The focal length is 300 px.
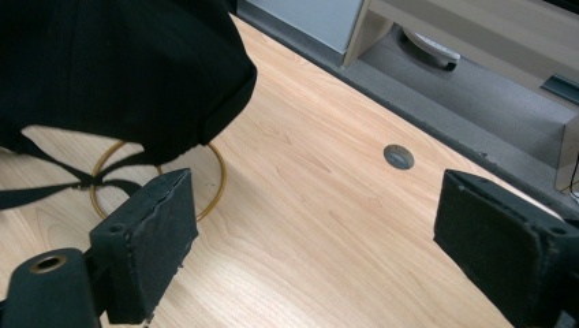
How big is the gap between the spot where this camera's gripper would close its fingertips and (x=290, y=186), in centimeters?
28.1

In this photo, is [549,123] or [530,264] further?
[549,123]

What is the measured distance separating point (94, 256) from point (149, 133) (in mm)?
149

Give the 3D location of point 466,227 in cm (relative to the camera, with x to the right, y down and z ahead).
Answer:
(4.9, 1.7, 8.1)

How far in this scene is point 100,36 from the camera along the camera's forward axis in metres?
0.163

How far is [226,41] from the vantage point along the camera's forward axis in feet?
0.744

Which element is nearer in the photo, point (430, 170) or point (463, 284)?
point (463, 284)

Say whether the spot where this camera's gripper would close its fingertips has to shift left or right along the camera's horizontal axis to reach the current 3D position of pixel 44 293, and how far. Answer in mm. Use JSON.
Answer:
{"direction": "left", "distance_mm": 51}

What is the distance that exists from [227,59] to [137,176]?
8.62 inches

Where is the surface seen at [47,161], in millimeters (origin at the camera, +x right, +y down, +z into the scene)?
(-292, -3, 356)

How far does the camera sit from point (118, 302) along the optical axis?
66 mm

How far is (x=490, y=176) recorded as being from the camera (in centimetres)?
46.4

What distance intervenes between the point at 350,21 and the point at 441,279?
4.521ft

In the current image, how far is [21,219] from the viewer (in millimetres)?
313

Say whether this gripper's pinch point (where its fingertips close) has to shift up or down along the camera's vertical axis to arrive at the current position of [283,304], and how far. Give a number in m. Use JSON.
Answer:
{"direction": "down", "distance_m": 0.136}

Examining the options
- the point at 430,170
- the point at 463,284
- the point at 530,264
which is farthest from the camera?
the point at 430,170

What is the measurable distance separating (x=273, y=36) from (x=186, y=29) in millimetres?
1691

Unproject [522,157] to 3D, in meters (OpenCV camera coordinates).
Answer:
(1.125, -0.033, 1.412)

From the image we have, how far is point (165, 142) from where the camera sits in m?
0.212

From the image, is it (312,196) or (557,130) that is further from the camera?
(557,130)

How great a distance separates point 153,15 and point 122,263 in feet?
0.553

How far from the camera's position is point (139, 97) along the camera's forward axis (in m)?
0.183

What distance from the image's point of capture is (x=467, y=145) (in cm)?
140.4

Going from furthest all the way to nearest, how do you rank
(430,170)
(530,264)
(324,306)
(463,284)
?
(430,170) → (463,284) → (324,306) → (530,264)

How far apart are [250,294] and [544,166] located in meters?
1.673

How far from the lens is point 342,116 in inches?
19.26

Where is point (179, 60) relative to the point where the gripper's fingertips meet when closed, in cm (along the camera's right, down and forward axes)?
(-7.8, -7.4, 7.4)
